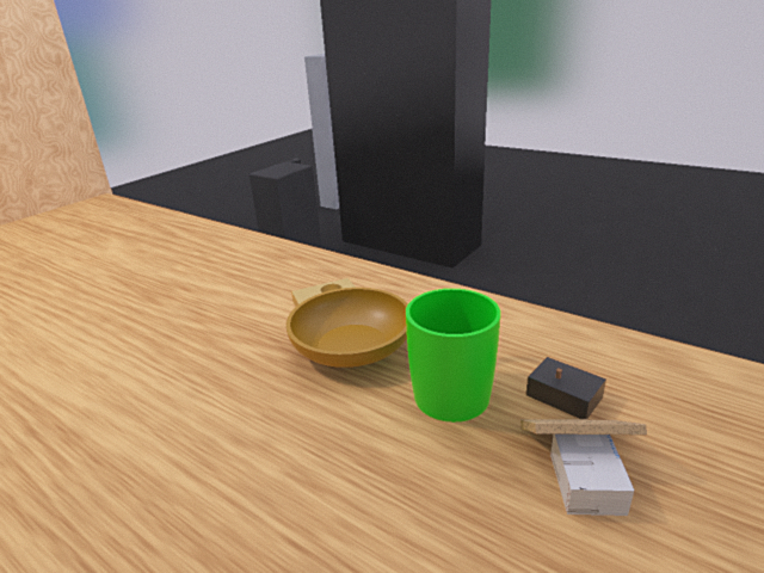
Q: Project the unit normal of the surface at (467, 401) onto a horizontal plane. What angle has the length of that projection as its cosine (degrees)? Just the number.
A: 5
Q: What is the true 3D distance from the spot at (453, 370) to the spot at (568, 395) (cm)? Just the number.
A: 12.0
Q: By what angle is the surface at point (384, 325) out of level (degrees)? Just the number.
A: 30
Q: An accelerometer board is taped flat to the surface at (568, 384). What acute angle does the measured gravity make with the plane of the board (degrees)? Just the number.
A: 89
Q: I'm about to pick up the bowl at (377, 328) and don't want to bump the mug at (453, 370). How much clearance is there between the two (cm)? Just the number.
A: 2.9
